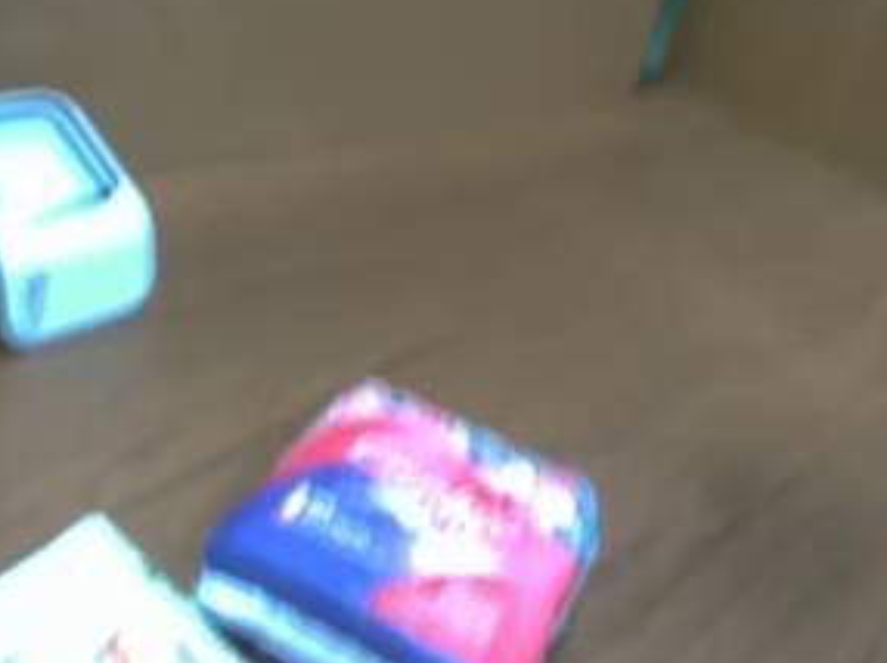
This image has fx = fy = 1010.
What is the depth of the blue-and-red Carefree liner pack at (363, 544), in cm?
38.8
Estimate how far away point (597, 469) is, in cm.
54.0
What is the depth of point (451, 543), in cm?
39.2
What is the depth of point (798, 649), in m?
0.46
